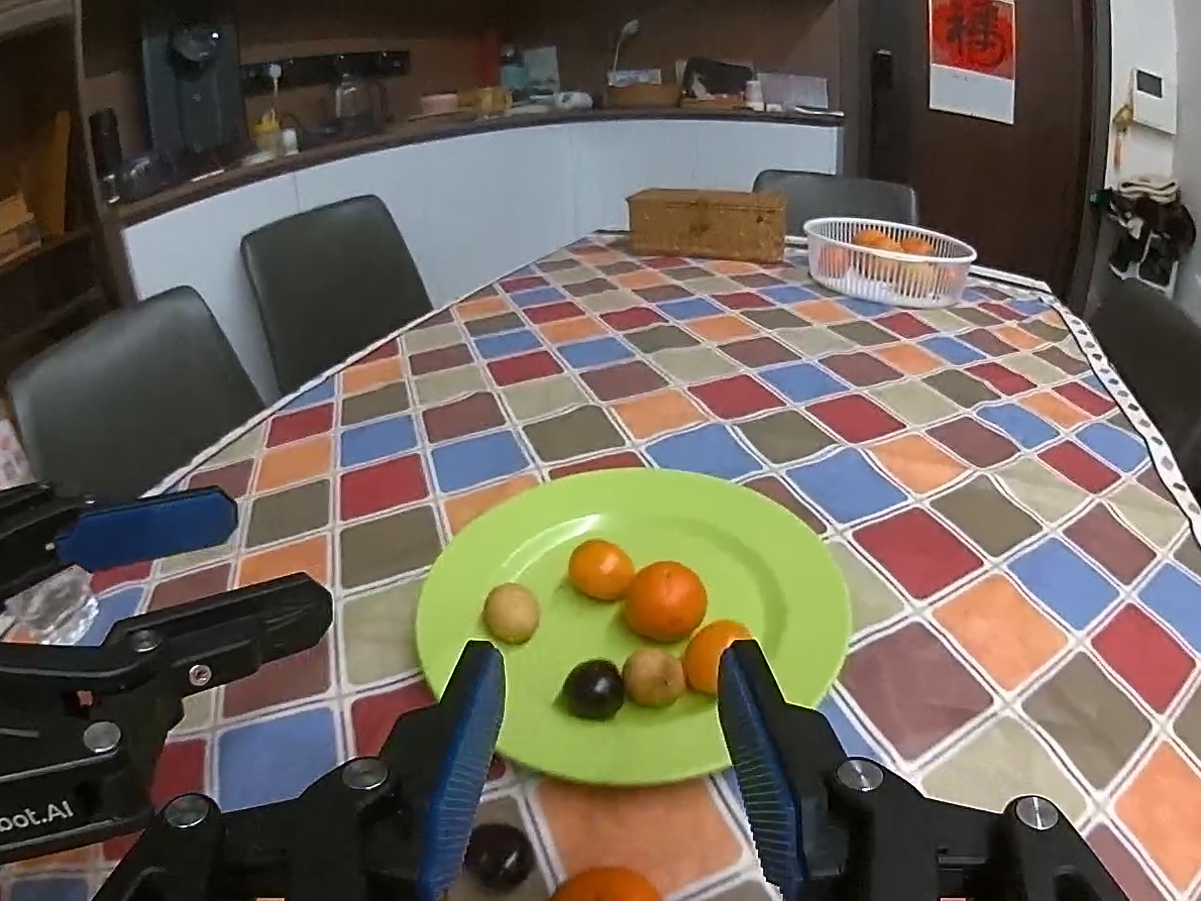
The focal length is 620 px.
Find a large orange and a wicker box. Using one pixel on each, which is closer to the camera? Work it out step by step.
Large orange: pixel (699, 660), depth ≈ 26.3 cm
Wicker box: pixel (688, 223), depth ≈ 91.7 cm
Comparison: 26.3 < 91.7
Answer: large orange
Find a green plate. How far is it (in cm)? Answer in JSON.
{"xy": [766, 569], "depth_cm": 32.7}
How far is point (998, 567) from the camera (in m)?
0.328
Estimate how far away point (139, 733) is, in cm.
7.7
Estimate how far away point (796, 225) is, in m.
1.132
